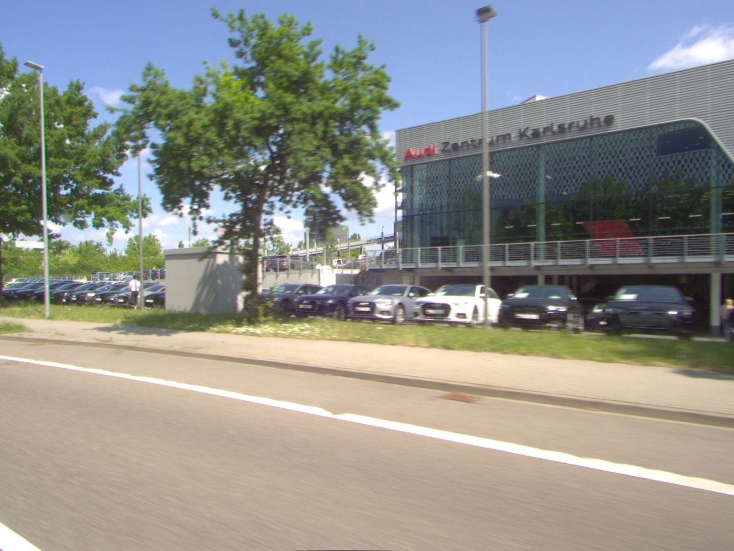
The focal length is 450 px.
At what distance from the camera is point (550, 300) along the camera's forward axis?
12.6 meters

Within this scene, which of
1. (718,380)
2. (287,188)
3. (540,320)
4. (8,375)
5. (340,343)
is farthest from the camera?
(287,188)

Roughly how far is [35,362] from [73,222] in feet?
62.2

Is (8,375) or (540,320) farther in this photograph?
(540,320)

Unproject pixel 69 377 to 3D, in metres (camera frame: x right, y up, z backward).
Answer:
(-5.05, -1.65, -7.35)

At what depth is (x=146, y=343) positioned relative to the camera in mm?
10930

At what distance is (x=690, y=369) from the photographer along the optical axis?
7.37 meters

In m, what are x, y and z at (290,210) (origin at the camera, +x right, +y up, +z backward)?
(-2.55, 2.05, -14.84)

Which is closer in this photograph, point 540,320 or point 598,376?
point 598,376

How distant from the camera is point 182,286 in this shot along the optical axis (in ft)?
63.3

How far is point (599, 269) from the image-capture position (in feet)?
84.5

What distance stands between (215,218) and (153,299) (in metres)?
9.31

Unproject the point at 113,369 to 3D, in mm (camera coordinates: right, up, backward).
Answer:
(-4726, -1680, -8136)

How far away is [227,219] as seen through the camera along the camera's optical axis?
549 inches

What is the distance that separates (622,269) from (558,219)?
17930mm

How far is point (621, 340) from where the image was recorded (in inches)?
372

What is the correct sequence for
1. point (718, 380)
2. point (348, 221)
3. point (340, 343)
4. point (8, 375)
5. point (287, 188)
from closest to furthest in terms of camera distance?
point (718, 380)
point (8, 375)
point (340, 343)
point (348, 221)
point (287, 188)

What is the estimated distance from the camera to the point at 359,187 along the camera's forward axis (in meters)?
12.1

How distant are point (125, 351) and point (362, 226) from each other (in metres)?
7.19

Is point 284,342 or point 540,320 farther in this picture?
point 540,320

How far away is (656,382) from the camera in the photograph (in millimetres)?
6653

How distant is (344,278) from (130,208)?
1775 centimetres

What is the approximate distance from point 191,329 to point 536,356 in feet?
32.6
